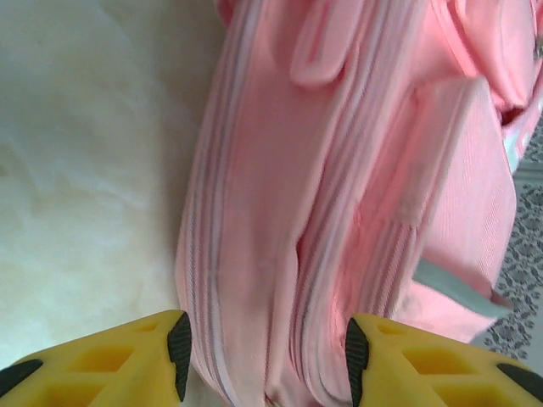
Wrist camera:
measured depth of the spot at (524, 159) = 75.9 centimeters
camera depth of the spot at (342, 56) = 11.3 centimeters
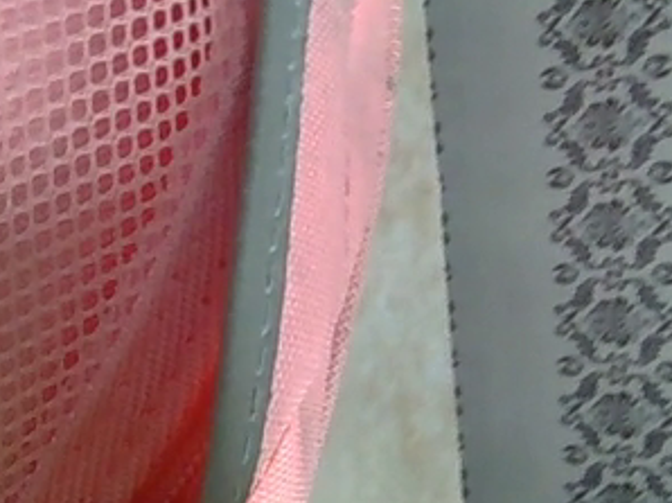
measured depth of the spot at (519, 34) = 56.8 centimeters
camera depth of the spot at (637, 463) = 59.1 centimeters
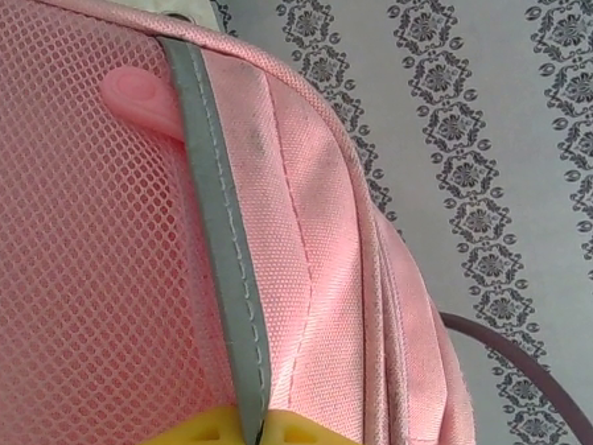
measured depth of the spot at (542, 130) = 60.5 centimeters
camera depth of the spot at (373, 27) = 65.2 centimeters
